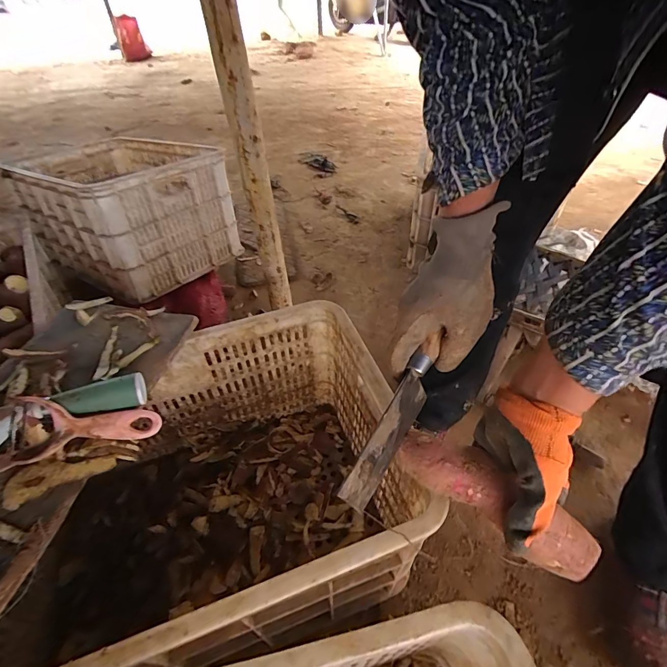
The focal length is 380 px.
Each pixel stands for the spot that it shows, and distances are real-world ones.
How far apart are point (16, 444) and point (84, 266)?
0.70 meters

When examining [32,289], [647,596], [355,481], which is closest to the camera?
[355,481]

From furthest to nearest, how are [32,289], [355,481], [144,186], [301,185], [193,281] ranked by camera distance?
[301,185], [193,281], [144,186], [32,289], [355,481]

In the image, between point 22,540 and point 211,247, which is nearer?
point 22,540

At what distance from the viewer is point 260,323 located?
0.57 metres

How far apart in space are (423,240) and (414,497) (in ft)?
2.33

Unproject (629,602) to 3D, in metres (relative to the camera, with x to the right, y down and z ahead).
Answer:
(0.394, 0.358, 0.503)

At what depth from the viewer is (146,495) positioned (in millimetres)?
653

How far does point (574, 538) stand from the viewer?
328mm

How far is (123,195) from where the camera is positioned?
77.4cm

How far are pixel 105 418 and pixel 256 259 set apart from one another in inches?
31.04

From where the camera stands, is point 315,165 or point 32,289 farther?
point 315,165

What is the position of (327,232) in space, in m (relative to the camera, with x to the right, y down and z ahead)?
(-0.021, -0.339, 1.272)

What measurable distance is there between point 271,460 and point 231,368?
7.42 inches

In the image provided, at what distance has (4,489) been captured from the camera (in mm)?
379

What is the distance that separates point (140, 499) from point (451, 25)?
2.476 feet

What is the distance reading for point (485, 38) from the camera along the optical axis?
271mm

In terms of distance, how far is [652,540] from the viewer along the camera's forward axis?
501mm

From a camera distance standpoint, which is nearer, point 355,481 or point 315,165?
point 355,481

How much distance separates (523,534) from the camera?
0.31 meters

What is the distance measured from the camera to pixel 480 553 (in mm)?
593

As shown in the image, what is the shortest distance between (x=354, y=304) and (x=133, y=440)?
26.31 inches

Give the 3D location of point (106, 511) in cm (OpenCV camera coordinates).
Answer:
(-38.4, 30.1, 63.8)
